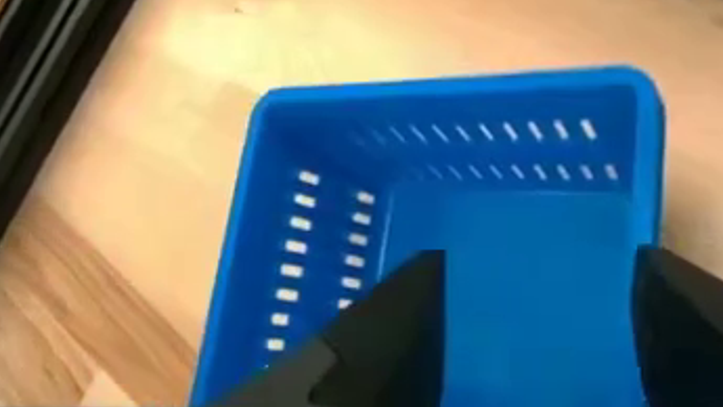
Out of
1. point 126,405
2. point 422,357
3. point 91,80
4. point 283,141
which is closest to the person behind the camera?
point 422,357

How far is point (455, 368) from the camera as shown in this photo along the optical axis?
0.718ft

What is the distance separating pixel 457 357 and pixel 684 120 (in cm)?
10.4

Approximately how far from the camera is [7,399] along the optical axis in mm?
342

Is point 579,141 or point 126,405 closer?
point 579,141

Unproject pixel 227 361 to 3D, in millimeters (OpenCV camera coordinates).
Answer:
(-37, 45, 206)

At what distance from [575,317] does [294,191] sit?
96mm

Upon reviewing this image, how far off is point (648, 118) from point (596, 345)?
0.255 ft

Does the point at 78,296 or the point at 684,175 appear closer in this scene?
the point at 684,175

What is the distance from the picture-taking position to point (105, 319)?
0.319 metres

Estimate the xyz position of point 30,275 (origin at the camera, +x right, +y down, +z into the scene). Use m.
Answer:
(-0.156, 0.034, 0.357)

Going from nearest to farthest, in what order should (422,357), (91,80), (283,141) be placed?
(422,357), (283,141), (91,80)

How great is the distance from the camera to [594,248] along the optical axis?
201mm

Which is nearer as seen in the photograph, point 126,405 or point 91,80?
point 126,405

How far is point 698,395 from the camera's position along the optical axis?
3.03 inches

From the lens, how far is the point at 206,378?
201mm

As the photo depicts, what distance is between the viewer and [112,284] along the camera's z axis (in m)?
0.323

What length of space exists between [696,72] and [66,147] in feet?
0.997

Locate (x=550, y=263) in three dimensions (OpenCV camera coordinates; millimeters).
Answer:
(60, 19, 209)

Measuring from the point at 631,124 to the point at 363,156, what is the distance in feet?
0.305

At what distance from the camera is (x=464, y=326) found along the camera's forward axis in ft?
0.723

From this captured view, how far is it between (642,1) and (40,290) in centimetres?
29.8

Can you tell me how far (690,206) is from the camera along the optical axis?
0.189m
